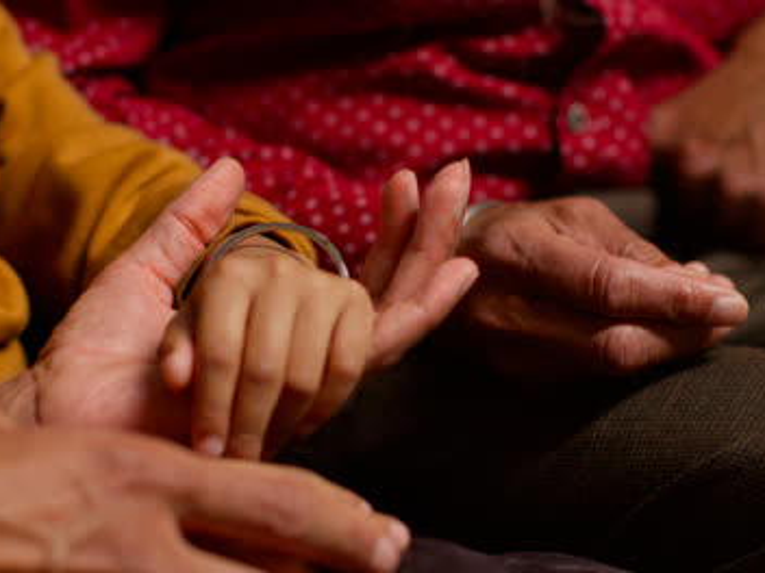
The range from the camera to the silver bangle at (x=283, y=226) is 38 centimetres.
